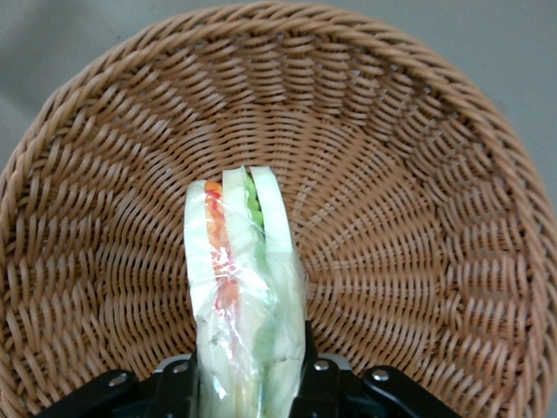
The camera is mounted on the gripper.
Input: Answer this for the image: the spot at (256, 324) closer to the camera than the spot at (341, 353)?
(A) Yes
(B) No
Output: (A)
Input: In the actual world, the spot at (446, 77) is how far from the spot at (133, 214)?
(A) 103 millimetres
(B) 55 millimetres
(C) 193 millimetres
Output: (C)
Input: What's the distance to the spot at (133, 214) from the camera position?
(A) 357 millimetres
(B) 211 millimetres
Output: (B)
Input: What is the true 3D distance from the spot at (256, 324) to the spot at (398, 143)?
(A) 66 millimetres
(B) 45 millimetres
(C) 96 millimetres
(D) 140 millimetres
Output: (D)
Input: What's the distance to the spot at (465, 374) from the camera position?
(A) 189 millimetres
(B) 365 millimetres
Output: (A)
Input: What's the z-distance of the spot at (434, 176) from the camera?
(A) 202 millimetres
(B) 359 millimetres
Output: (A)
